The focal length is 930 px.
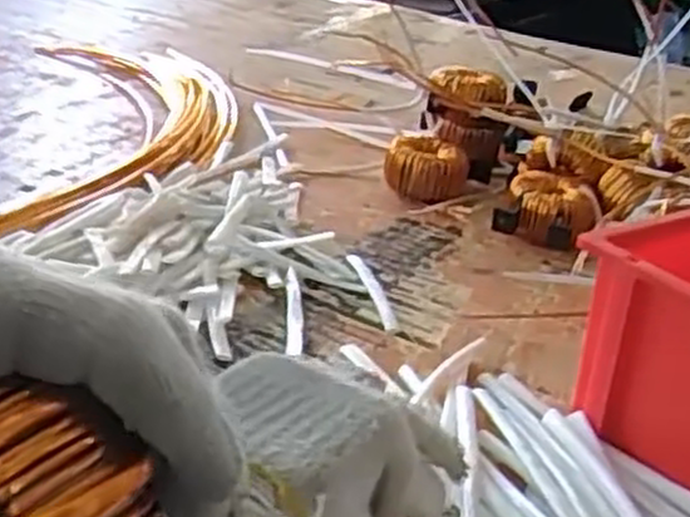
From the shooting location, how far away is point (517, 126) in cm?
83.1

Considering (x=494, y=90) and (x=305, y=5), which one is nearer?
(x=494, y=90)

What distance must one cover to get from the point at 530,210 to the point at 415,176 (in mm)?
113

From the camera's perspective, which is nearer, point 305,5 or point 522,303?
point 522,303

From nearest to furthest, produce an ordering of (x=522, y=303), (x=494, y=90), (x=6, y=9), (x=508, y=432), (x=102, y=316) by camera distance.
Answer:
(x=102, y=316), (x=508, y=432), (x=522, y=303), (x=494, y=90), (x=6, y=9)

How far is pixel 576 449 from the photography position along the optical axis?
19.85 inches

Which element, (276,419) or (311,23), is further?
(311,23)

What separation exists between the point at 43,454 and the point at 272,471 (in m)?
0.10

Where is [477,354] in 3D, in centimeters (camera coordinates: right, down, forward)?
(8.7, 6.3, 61.0)

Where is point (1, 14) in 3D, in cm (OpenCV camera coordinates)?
(-51.8, -36.9, 140.2)

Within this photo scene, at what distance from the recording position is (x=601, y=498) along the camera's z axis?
47.6cm

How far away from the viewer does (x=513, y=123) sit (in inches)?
32.45

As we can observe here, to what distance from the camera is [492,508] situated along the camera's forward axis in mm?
461

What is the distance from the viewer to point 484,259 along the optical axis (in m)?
0.74

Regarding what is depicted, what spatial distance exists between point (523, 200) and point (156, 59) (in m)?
0.58

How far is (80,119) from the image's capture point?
98.4 centimetres

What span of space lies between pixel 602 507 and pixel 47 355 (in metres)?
0.33

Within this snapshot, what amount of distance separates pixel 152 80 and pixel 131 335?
2.939 ft

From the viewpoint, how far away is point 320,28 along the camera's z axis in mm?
1427

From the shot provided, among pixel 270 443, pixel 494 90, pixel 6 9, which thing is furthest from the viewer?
pixel 6 9

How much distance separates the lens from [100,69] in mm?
1133

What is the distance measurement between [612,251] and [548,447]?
111mm

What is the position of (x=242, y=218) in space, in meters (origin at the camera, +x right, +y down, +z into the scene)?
(-0.080, -0.031, 0.733)
